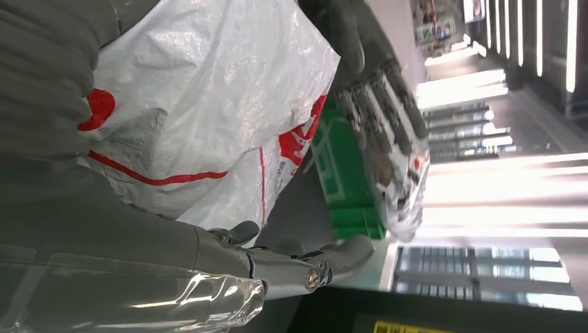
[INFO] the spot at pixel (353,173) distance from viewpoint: 0.58m
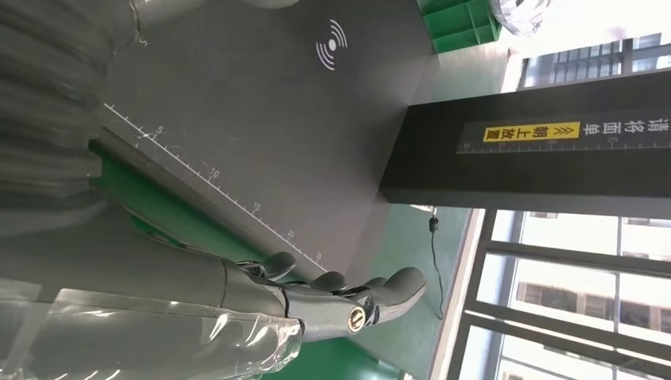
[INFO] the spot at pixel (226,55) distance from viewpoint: 0.27m
